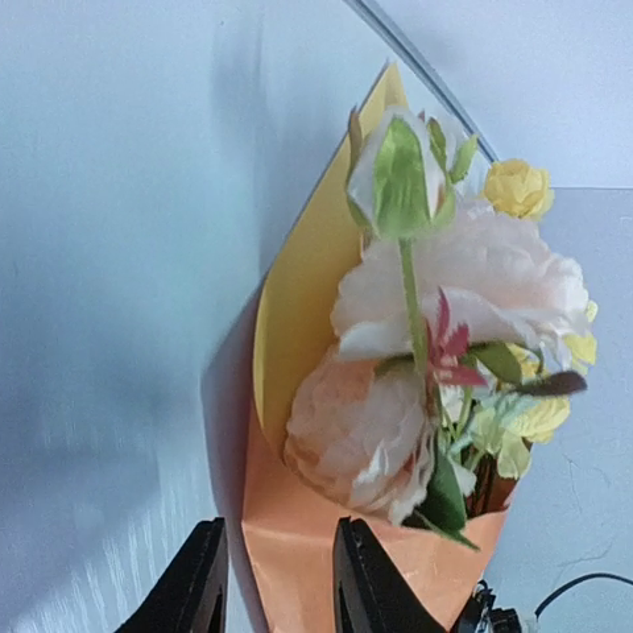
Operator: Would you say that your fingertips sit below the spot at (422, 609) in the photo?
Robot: No.
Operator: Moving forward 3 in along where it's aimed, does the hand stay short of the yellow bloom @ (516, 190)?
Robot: Yes.
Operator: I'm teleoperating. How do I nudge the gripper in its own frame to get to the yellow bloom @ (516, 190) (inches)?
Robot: 5.3 in to the right; 1.9 in up; 7.1 in forward.
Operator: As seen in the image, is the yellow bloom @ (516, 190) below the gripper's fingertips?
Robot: No.
